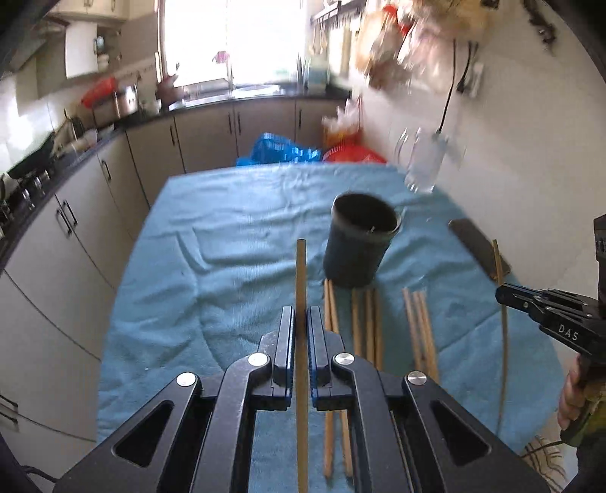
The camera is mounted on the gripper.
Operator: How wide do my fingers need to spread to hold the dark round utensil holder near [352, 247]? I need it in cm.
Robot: 7.1
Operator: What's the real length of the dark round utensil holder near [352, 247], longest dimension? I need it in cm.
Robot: 12.2
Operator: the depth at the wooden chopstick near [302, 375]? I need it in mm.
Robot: 117
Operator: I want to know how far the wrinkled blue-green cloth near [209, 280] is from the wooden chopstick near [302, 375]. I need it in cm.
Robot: 22.7
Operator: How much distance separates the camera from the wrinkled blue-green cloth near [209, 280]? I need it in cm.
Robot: 30.3
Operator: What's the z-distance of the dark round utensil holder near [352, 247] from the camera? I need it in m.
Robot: 0.255
